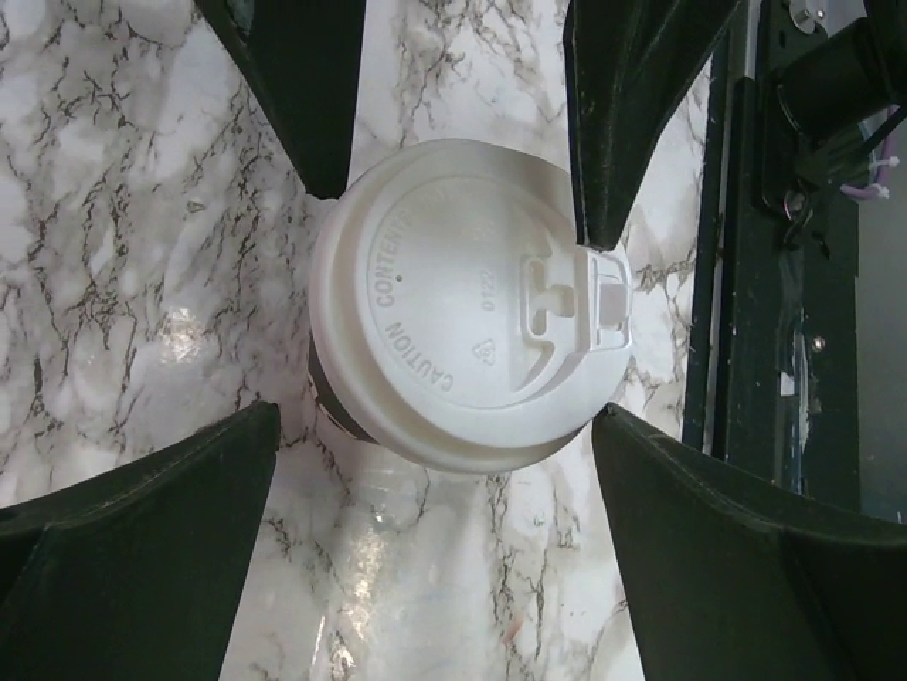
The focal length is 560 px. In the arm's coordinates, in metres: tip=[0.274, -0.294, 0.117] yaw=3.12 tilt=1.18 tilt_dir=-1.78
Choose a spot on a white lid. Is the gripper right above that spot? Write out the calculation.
White lid: at (471, 332)
Spot straight below the gripper: (433, 417)
Offset right in the image ≈ 0.002 m
Offset up in the image ≈ 0.017 m
Image right, in the arm's axes = (cos(yaw), sin(yaw)) = (cos(3.12), sin(3.12)) = (-1.000, 0.022)
Image up, in the arm's axes = (-sin(yaw), cos(yaw)) = (-0.022, -1.000)
Move = offset right × image right + offset up × image up = 0.002 × (-1.000, 0.022) + 0.017 × (-0.022, -1.000) = (-0.002, -0.017) m
Target = tip + move = (0.274, -0.294) + (-0.002, -0.017) = (0.272, -0.311) m
Length of the move = √((-0.002)² + (-0.017)²) = 0.017 m
Lined up (within 0.02 m)? 0.017 < 0.02, so yes
